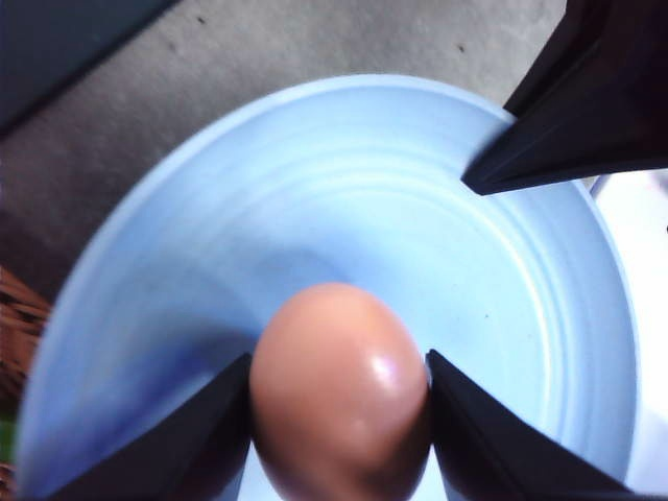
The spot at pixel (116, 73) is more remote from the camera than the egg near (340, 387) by 16.8cm.
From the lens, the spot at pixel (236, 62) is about 28.3cm away.
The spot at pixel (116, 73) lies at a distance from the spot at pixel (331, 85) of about 20.1cm.
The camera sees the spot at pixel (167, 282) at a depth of 12.4cm.
